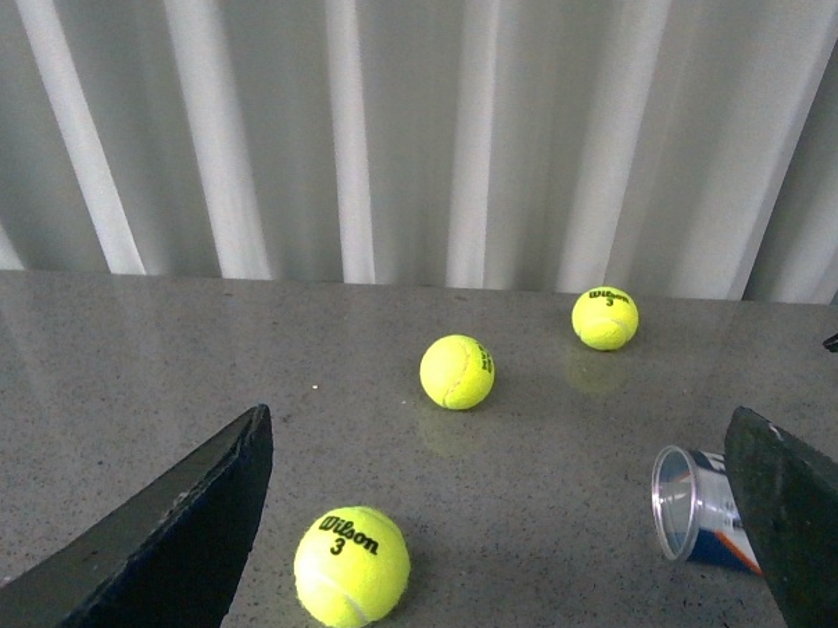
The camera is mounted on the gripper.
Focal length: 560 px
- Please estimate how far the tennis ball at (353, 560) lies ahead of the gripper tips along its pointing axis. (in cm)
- Around 12.0 cm forward.
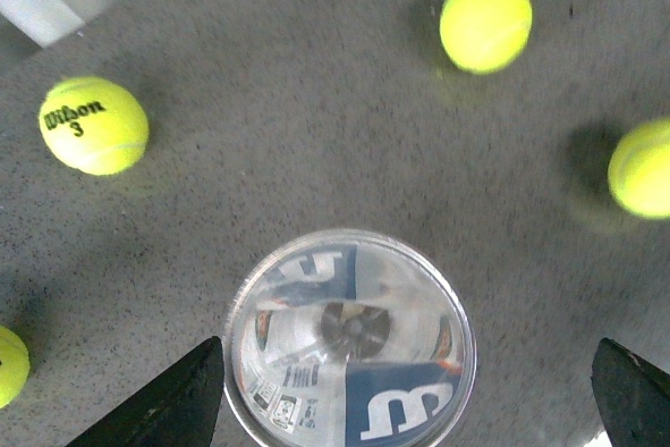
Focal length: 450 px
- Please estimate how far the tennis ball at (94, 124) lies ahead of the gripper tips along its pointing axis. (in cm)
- Around 23.3 cm forward.
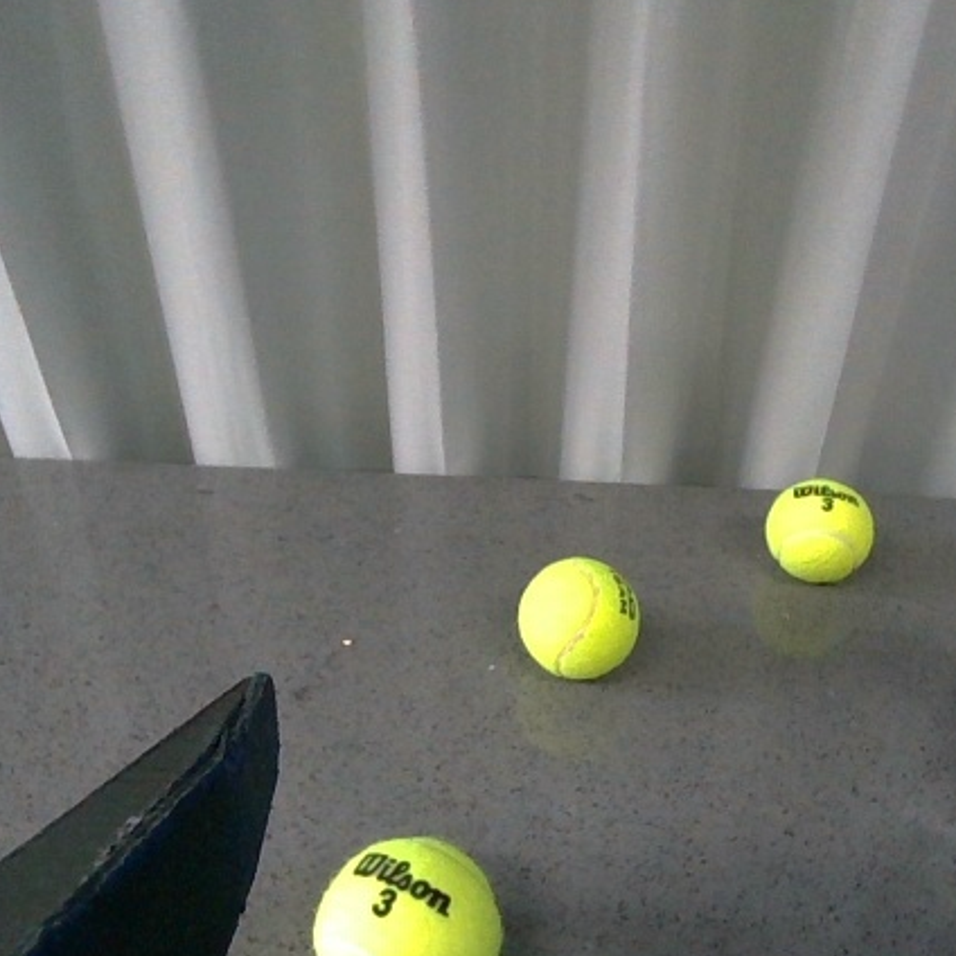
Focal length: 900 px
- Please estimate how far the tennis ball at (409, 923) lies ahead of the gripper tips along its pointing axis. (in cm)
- Around 12.1 cm forward.
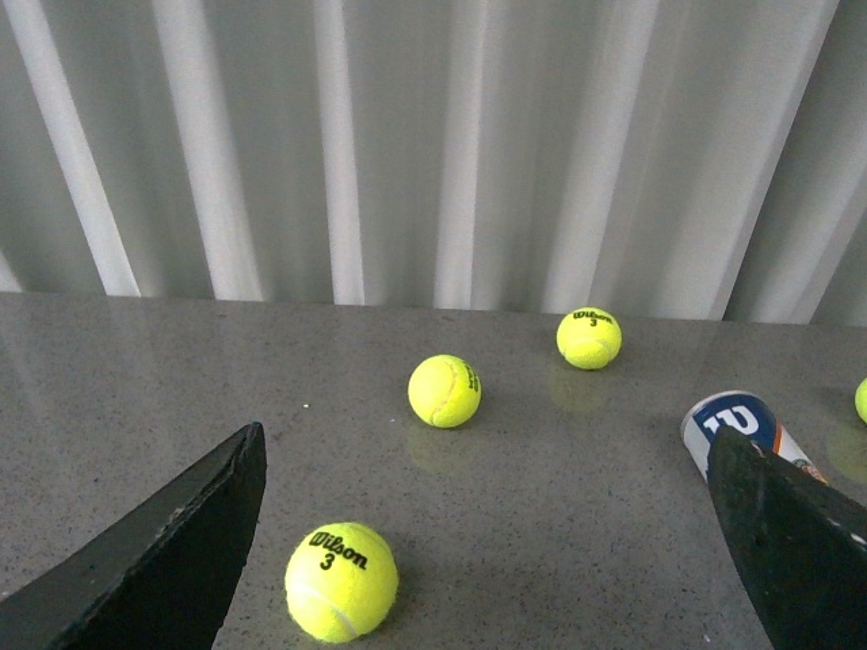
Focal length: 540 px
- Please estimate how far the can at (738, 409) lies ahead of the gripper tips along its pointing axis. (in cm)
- Around 22.9 cm forward.
